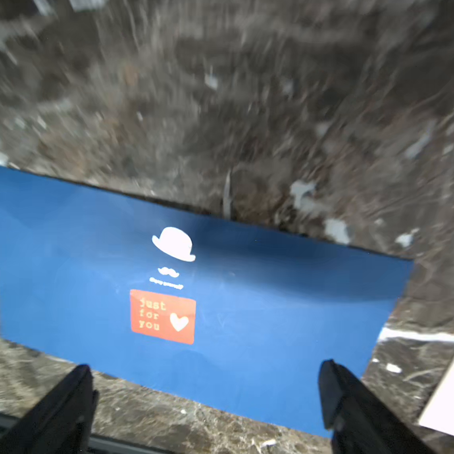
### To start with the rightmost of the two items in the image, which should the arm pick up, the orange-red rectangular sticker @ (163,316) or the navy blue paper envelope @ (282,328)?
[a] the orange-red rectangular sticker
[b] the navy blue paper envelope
b

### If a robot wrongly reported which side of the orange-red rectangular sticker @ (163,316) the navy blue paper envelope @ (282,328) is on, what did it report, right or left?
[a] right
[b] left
b

